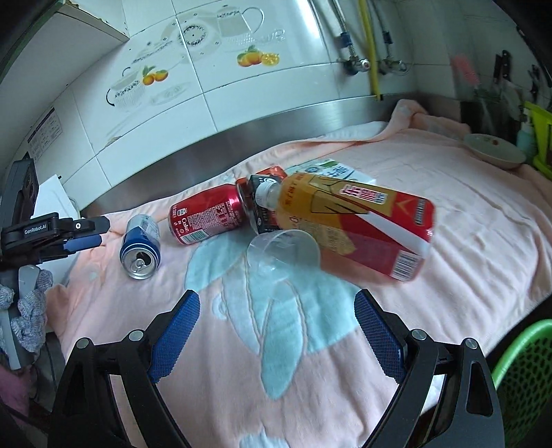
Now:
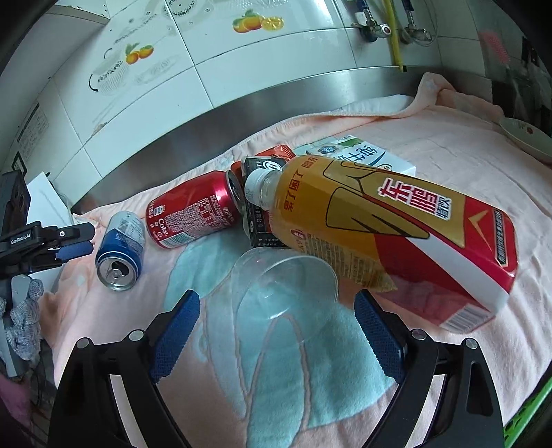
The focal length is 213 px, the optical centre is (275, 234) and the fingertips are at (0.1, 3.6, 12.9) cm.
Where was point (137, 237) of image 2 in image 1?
[155, 235]
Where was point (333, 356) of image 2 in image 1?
[320, 301]
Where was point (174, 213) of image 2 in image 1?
[196, 214]
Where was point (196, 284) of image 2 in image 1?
[213, 268]
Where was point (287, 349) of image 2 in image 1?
[287, 302]
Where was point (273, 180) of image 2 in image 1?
[275, 189]
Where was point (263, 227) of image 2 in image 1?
[268, 221]
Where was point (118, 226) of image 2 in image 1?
[140, 225]
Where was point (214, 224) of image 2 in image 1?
[226, 224]
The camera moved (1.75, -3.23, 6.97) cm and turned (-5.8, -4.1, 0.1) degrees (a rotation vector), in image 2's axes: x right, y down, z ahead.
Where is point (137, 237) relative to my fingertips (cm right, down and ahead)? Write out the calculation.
Match in image 1: (155, 235)
Lens distortion: too large to triangulate
Depth: about 24.7 cm
Right of the camera: about -18.9 cm
Down from the camera: about 0.3 cm
Offset = (right, down, depth) - fingertips = (-18.9, 0.3, 24.7) - (0.1, 3.6, 12.9) = (-19.0, -3.3, 11.8) cm
Between the fingers? no
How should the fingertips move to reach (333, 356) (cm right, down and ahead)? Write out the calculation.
Match in image 1: (320, 301)
Lens distortion: too large to triangulate
Depth: about 11.1 cm
Right of the camera: about 3.5 cm
Down from the camera: about 7.4 cm
Offset = (right, down, depth) - fingertips = (3.5, 7.4, 11.1) - (0.1, 3.6, 12.9) = (3.4, 3.8, -1.8) cm
Between the fingers? no
